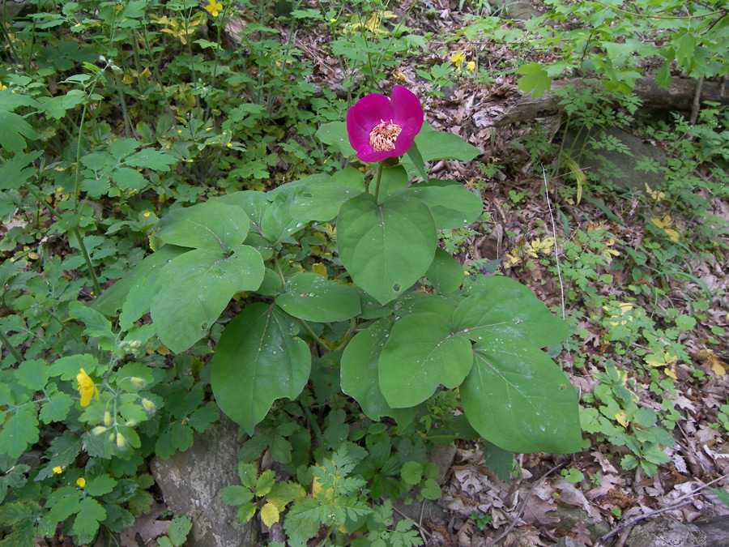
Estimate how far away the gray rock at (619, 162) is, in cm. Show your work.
Endpoints: (566, 133), (663, 181)
Physical size ≈ 27.2 cm
Size in the image = √((663 - 566)² + (181 - 133)²) = 108 px
Focal length ≈ 660 px
Distance = focal length × physical size / size in the image = 660 × 27.2 / 108 = 166.2 cm
